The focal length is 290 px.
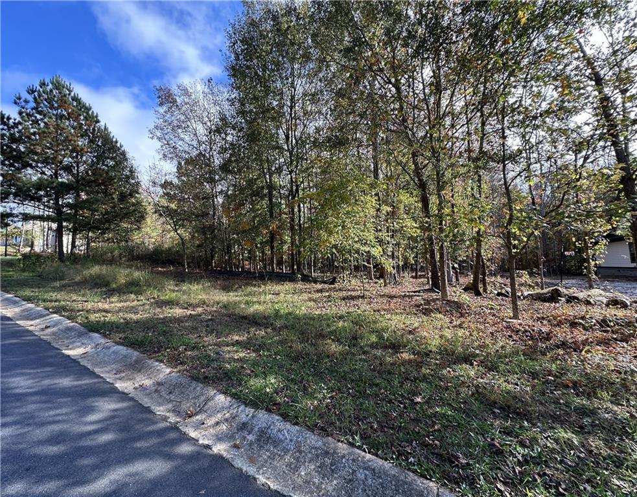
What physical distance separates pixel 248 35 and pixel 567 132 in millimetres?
10501

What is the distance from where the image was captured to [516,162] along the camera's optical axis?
4.45 m

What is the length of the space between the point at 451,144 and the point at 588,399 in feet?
16.1

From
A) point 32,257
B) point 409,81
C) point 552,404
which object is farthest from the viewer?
point 32,257

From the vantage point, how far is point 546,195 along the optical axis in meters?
6.35

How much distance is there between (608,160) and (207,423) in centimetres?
661

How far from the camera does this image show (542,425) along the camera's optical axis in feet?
6.59

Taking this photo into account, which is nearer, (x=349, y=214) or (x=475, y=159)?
(x=475, y=159)

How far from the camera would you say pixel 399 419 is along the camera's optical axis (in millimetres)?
2137

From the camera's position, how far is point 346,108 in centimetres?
743

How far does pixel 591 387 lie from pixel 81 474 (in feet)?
12.7

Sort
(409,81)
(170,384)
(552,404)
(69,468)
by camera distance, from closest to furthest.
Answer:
(69,468) < (552,404) < (170,384) < (409,81)

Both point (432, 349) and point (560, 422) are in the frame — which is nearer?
point (560, 422)

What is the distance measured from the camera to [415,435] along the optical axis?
1960mm

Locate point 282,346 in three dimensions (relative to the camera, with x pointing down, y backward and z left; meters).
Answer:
(1.27, -3.73, 0.47)

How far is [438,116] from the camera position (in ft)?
18.6

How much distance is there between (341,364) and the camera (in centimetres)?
315

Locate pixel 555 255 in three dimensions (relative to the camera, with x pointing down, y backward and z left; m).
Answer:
(0.38, -16.33, -13.34)

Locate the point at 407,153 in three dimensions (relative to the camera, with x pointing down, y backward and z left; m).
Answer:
(-2.17, -6.59, -2.02)

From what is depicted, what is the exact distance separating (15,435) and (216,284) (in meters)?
8.19

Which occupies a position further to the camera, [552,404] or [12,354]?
[12,354]

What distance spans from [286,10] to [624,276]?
2171 cm

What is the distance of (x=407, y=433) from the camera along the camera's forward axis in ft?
6.54
